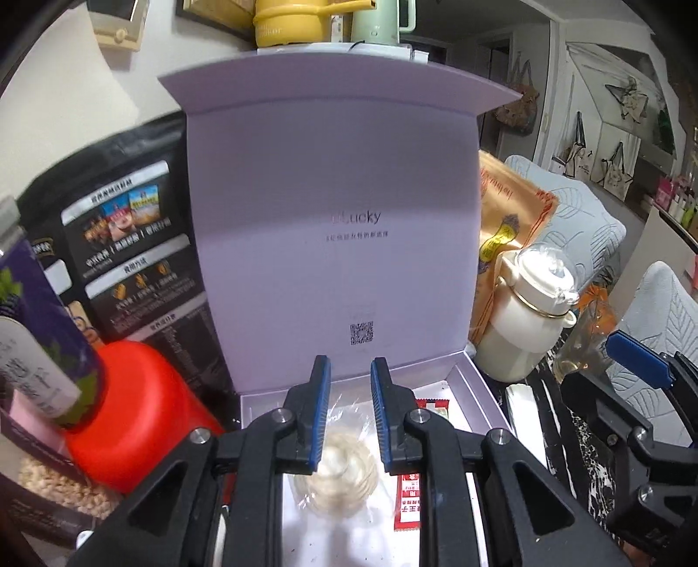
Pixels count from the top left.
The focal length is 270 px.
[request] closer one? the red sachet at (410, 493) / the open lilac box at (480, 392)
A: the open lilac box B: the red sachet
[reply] B
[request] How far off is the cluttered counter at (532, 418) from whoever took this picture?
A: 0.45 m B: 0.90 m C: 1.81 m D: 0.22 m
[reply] D
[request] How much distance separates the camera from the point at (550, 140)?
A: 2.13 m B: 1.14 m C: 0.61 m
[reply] B
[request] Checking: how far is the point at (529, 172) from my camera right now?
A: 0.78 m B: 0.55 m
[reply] B
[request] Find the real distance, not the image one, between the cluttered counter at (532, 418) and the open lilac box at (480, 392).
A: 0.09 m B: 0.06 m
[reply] A
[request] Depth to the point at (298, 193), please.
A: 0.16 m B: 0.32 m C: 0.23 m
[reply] A
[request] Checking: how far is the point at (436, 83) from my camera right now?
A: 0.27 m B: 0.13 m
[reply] B
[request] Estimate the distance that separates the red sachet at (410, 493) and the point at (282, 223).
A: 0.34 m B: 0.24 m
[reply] B
